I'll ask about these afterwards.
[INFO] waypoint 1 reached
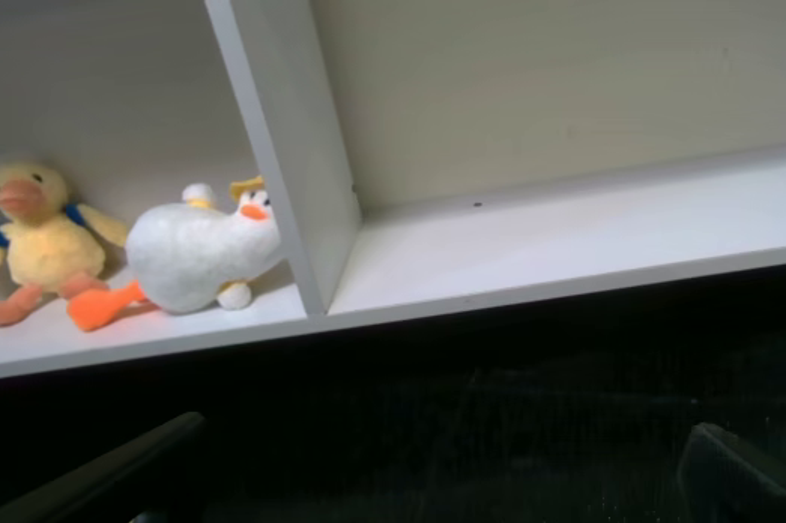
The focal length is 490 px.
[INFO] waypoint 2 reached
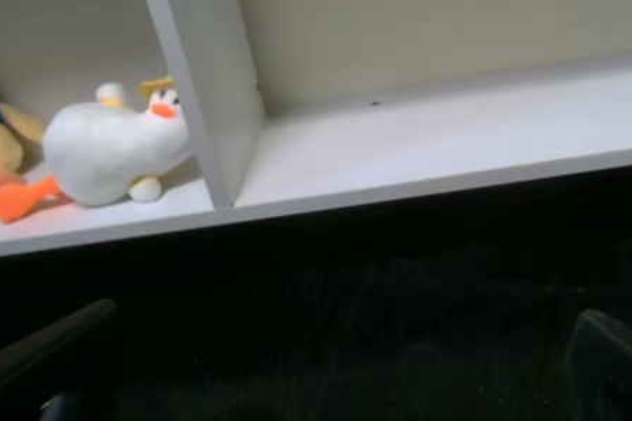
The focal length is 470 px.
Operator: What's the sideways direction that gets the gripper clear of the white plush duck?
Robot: right
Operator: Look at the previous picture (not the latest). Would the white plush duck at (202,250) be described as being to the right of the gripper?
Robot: no
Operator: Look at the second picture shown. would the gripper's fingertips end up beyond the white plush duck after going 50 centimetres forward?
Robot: yes
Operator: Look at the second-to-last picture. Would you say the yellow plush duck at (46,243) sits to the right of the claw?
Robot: no
